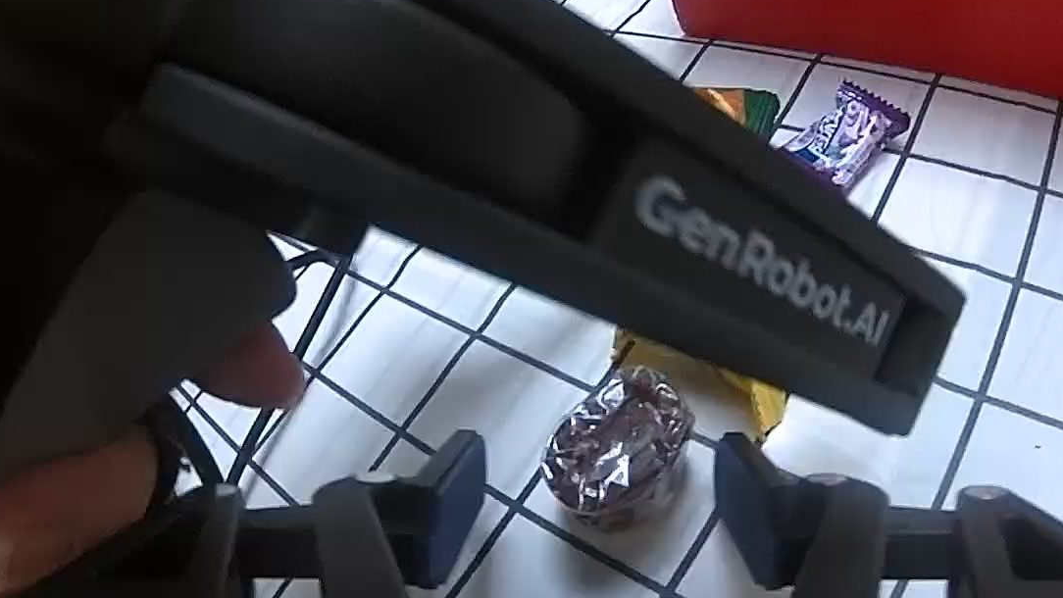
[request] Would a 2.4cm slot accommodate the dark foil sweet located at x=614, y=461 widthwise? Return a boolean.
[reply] False
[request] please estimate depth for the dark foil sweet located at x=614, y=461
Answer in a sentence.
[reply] From where the picture was taken, the dark foil sweet located at x=614, y=461 is about 15.1cm away.
